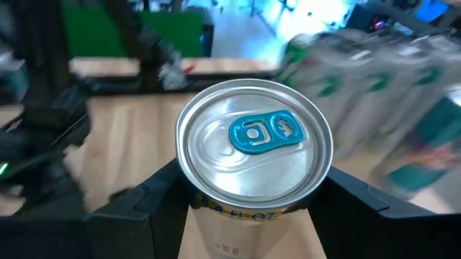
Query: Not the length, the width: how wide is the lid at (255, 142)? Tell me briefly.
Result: I'd say 0.057 m.
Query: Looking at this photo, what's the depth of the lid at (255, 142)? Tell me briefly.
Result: The depth is 0.087 m.
